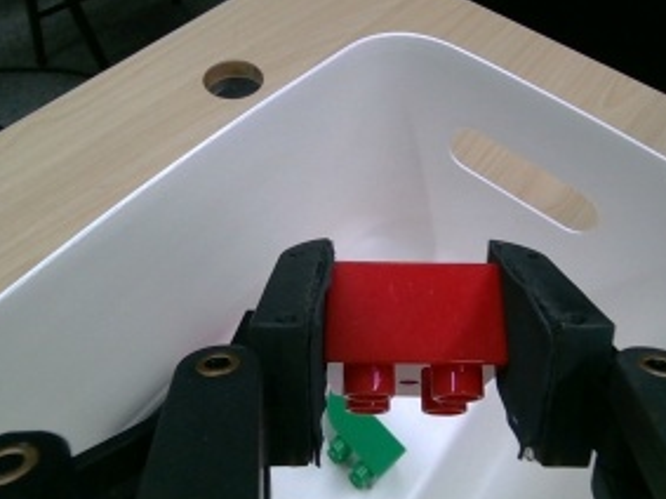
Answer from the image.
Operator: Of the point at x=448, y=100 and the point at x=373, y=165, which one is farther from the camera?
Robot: point at x=373, y=165
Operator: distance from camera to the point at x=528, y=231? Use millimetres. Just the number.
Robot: 266
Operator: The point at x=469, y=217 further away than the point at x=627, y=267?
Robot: Yes.
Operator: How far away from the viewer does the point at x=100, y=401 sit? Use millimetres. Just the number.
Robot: 221
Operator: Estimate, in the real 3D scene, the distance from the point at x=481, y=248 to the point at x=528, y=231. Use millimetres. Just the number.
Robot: 37
